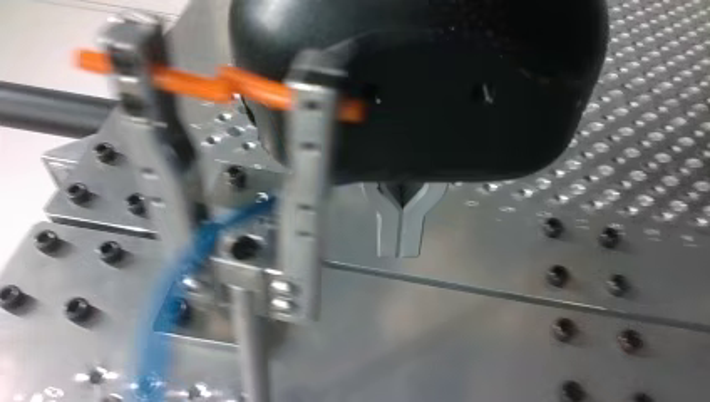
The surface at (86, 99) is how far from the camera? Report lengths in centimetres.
34.3

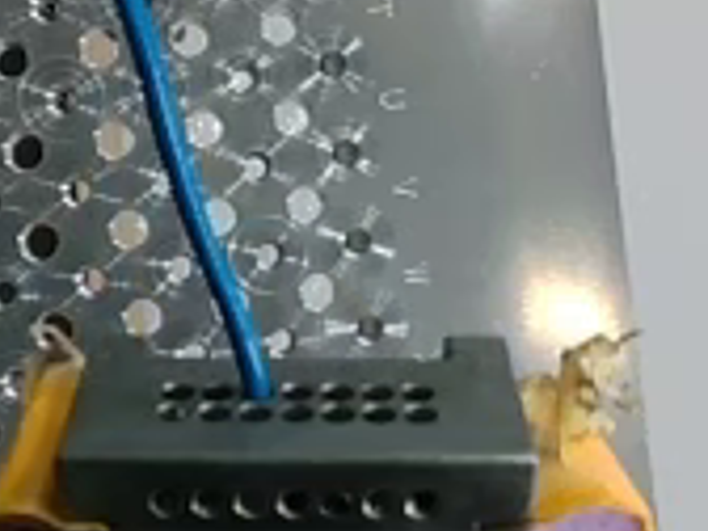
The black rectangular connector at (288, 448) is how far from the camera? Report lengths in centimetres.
11.0

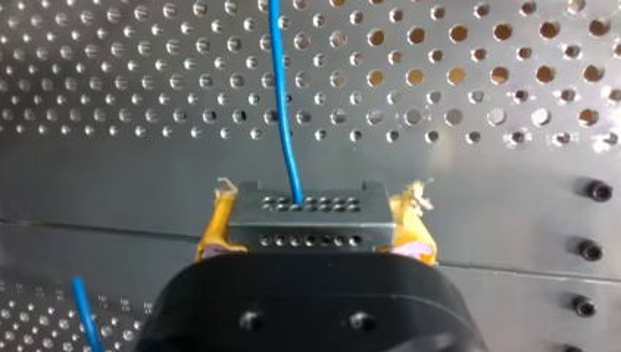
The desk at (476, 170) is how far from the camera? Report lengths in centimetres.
22.8

